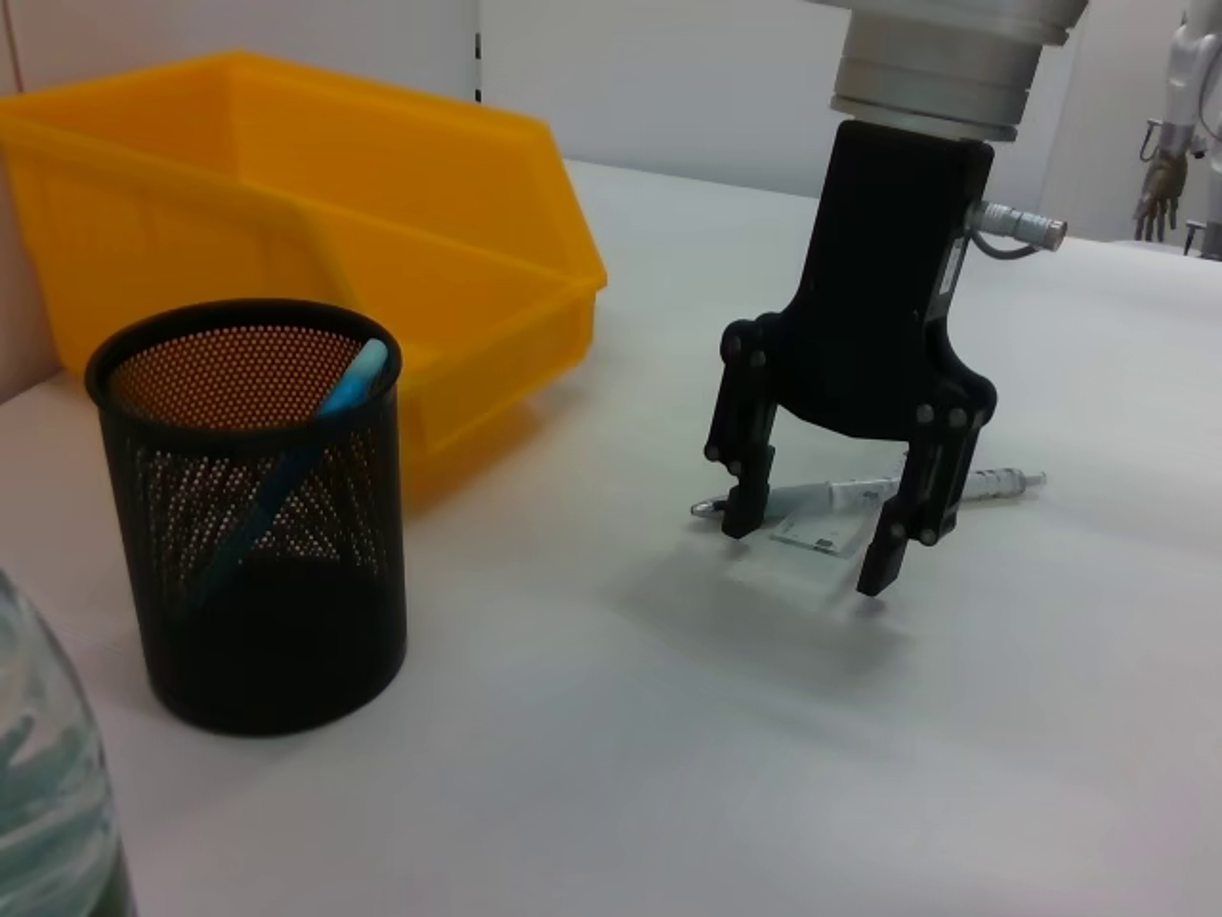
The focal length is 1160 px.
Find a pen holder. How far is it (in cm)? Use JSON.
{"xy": [270, 640], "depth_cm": 32.8}
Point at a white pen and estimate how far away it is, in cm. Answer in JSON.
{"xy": [1003, 482], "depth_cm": 47.4}
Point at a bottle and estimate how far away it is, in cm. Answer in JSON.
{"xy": [62, 854], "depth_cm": 18.6}
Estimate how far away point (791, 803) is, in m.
0.330
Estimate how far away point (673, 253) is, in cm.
70.2
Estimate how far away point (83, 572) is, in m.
0.406
